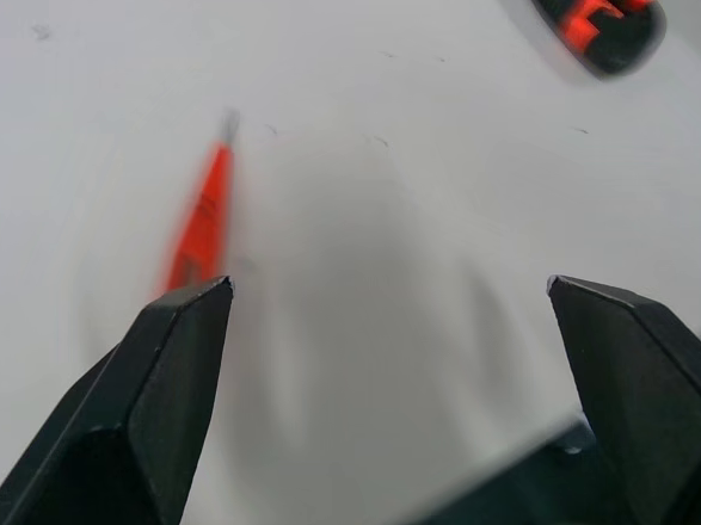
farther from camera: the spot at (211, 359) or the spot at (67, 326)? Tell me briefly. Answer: I'd go with the spot at (67, 326).
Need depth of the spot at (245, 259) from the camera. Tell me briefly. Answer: Close to 17.4 centimetres.
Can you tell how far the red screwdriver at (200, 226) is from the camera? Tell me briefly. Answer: 17.5 centimetres or so.
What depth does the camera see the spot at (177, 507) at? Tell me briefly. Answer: About 7.1 centimetres from the camera.
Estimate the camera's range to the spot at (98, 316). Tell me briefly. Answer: About 16.6 centimetres.
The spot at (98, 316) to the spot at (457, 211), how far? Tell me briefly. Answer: 13.6 centimetres
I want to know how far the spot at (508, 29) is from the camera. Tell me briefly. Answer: Estimated at 20.6 centimetres.
